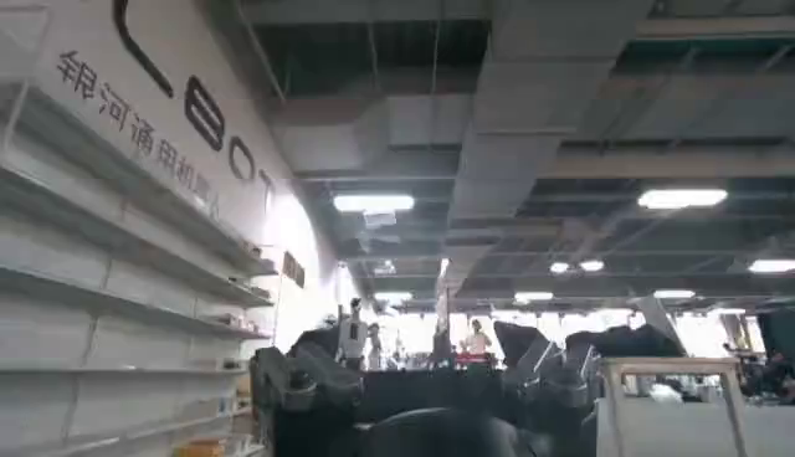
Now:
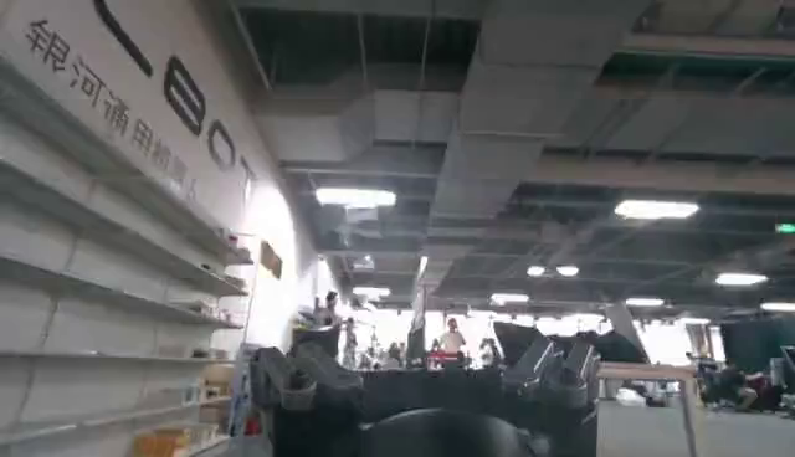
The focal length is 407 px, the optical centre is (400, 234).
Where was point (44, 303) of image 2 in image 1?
[84, 322]
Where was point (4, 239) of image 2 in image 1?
[46, 261]
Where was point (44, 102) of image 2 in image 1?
[76, 129]
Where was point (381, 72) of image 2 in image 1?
[394, 78]
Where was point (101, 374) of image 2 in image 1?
[139, 388]
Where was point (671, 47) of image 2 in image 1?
[689, 32]
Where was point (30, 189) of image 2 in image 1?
[67, 212]
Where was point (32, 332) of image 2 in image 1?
[75, 350]
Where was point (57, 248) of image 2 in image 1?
[94, 268]
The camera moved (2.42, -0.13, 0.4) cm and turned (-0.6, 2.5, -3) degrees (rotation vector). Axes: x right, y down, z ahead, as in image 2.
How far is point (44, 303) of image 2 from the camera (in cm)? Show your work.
Same point in image 1: (84, 322)
Lens distortion: small
With the camera's turn undone = (84, 322) rotated by (0.6, -2.5, 3) degrees = (51, 303)
Parallax in x = 51 − 44 = 7 px, too small to triangulate
Depth ≈ 165.2 cm
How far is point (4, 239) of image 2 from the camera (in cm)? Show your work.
Same point in image 1: (46, 261)
Lens distortion: small
With the camera's turn undone = (46, 261) rotated by (0.6, -2.5, 3) degrees = (13, 238)
Parallax in x = 13 − 4 = 9 px, too small to triangulate
Depth ≈ 148.1 cm
